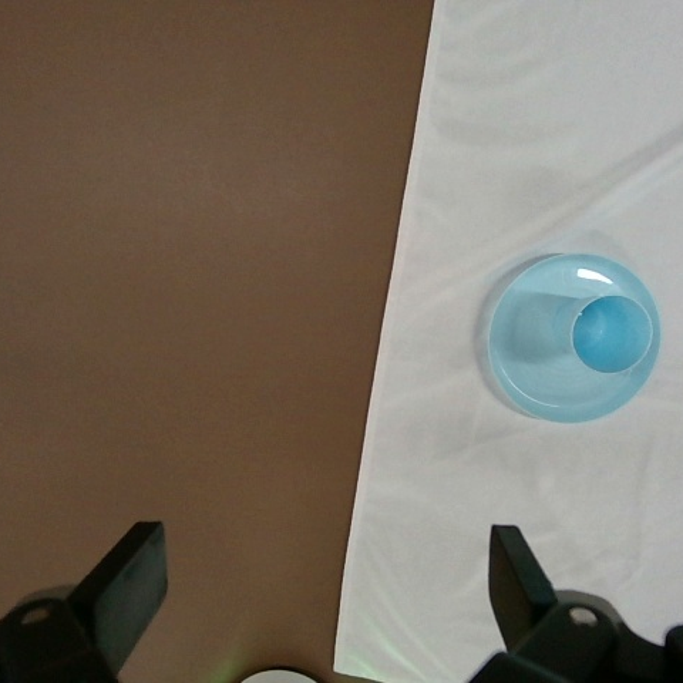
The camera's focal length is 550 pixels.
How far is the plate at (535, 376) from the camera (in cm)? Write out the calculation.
Physical size ≈ 18.5 cm
Edge pixels: (570, 253), (570, 421)
Size in the image = 421 - 253 = 168 px
Distance from the camera = focal length * physical size / size in the image = 550 * 18.5 / 168 = 60.6 cm
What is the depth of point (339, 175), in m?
0.59
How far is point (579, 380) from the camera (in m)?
0.61
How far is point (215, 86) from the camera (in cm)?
57.4
